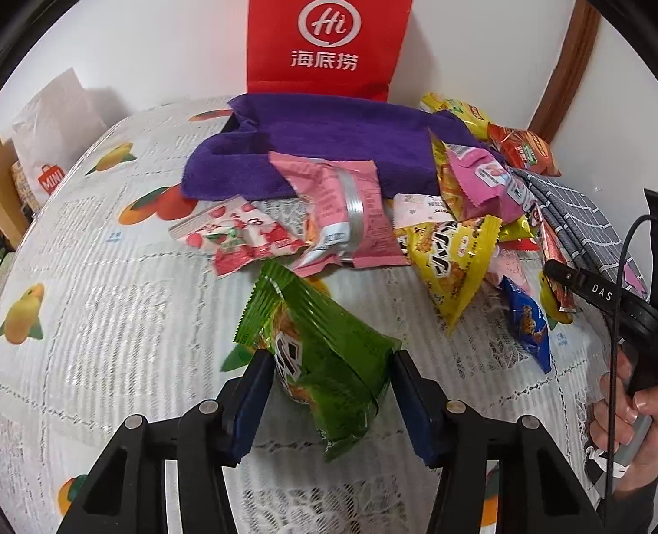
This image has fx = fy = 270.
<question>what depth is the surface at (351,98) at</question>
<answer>33.1 cm.</answer>
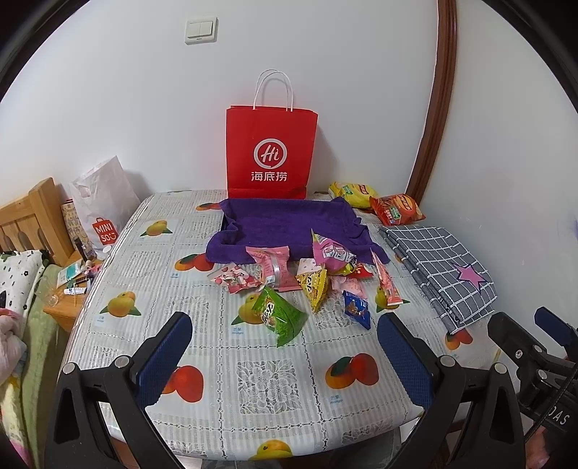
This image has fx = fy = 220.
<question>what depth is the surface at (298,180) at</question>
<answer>59.5 cm.</answer>
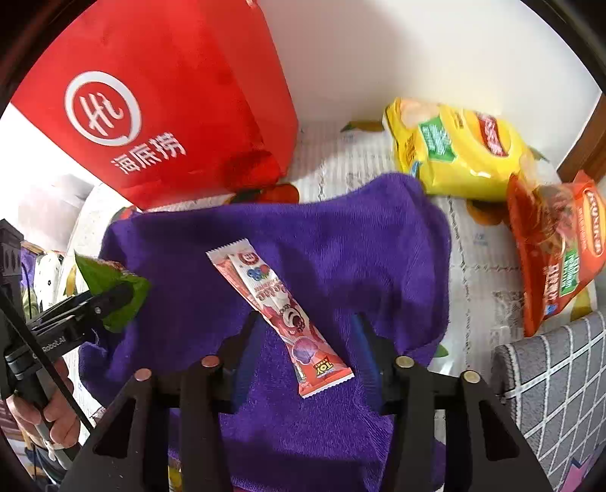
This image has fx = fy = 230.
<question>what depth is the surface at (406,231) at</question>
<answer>14.1 cm.</answer>
